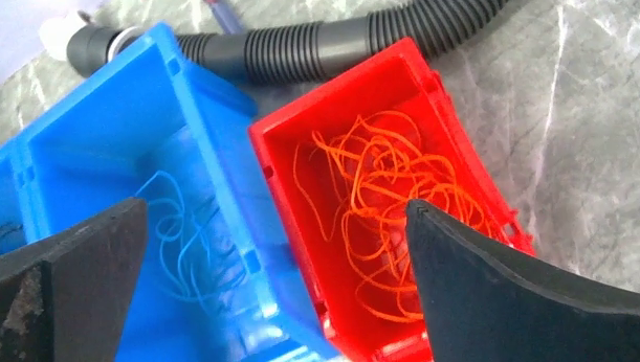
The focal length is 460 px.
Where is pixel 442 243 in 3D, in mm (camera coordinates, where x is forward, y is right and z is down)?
(115, 30, 15)

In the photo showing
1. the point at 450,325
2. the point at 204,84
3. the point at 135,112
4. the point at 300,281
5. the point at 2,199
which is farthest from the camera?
the point at 2,199

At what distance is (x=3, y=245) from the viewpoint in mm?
424

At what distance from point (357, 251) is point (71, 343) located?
0.247m

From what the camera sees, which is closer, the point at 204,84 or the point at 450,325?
the point at 450,325

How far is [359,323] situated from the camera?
0.293 metres

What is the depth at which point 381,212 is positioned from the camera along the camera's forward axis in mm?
333

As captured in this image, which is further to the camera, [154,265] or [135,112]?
[154,265]

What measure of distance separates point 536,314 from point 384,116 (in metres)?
0.278

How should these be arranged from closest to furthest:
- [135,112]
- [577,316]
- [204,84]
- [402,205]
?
[577,316], [204,84], [402,205], [135,112]

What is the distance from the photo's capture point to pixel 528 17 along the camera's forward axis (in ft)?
1.052

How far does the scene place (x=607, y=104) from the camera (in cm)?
30.0

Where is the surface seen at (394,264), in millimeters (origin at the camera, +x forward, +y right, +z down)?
(325, 51, 57)

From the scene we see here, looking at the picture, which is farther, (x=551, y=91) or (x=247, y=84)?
(x=247, y=84)

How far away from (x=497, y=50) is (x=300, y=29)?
0.468 ft

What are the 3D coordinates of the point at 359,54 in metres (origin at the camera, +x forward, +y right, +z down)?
(0.318, 0.028, -0.089)

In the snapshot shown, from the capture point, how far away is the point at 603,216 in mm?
295

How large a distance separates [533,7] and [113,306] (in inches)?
12.82

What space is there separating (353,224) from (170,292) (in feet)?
0.548

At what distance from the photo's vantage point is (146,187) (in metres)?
0.411

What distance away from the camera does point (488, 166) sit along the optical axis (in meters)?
0.320

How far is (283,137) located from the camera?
0.310 meters

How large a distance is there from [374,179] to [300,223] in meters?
0.082
